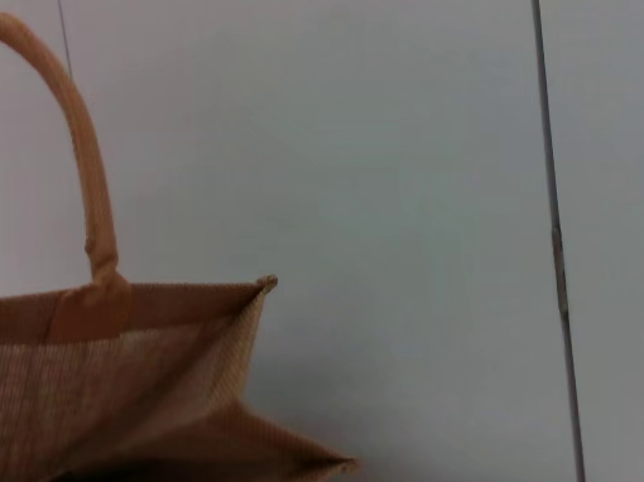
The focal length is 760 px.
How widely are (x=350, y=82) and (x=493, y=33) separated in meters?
0.093

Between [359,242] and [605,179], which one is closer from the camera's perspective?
[605,179]

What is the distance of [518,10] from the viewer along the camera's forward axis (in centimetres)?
37.6

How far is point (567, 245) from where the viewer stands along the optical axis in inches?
15.12

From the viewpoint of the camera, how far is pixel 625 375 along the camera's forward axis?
1.251 ft

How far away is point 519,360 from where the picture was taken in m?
0.411

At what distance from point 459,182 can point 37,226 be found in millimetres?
423

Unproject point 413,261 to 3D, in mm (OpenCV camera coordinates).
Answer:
(53, 12, 440)

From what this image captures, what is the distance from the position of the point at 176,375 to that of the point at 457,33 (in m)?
0.233

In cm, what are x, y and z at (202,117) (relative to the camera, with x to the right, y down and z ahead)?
(-8.3, -8.6, 53.3)

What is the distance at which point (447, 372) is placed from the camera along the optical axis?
440 mm

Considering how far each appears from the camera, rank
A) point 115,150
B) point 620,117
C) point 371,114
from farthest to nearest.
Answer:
point 115,150 > point 371,114 > point 620,117

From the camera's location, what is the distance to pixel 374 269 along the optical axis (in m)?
0.459

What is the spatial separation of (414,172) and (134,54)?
10.16 inches

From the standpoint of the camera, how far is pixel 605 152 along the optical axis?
0.364 metres

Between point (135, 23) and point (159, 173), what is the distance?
111 millimetres

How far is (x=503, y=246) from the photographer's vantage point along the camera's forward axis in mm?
404

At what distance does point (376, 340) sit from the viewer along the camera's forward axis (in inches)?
18.38

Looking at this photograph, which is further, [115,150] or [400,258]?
[115,150]

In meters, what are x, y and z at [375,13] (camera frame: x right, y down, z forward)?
(0.030, -0.128, 0.430)

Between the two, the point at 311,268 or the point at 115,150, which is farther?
the point at 115,150

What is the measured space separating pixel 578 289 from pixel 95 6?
41.7 centimetres

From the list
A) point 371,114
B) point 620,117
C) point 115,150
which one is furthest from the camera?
point 115,150
